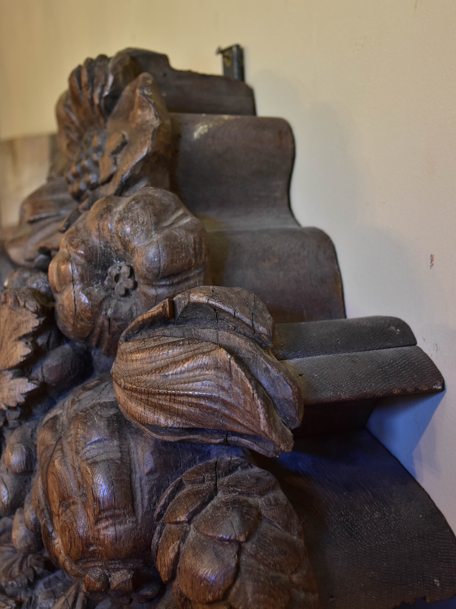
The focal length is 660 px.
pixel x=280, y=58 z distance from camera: 0.51m.
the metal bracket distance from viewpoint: 0.57m.
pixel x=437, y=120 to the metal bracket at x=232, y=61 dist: 0.26m.
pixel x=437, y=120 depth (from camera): 0.36m.
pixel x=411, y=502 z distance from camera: 0.38m.
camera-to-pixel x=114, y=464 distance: 0.34m.
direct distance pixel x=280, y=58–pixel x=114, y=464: 0.34m.
